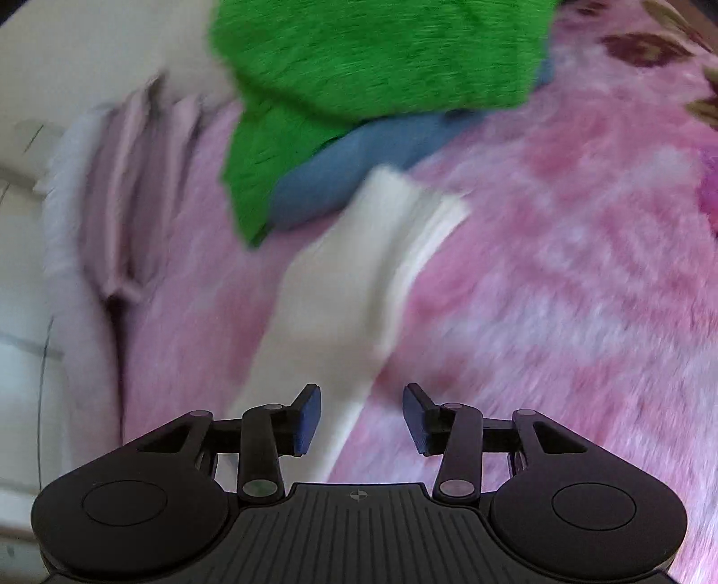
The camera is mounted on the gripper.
foreground pick, the spot at (451, 414) vs the spot at (256, 329)	spot at (451, 414)
the spot at (519, 186) camera range (centimetres)	16.2
the spot at (275, 331) camera range (centimetres)	21.4
the spot at (162, 314) camera range (centimetres)	38.3
the spot at (624, 266) camera depth (centimetres)	12.1
3D distance between the spot at (624, 266) and the spot at (275, 331) (centimetres)	20.7
spatial distance the spot at (162, 314) to the spot at (519, 186) (centimetres)	41.5
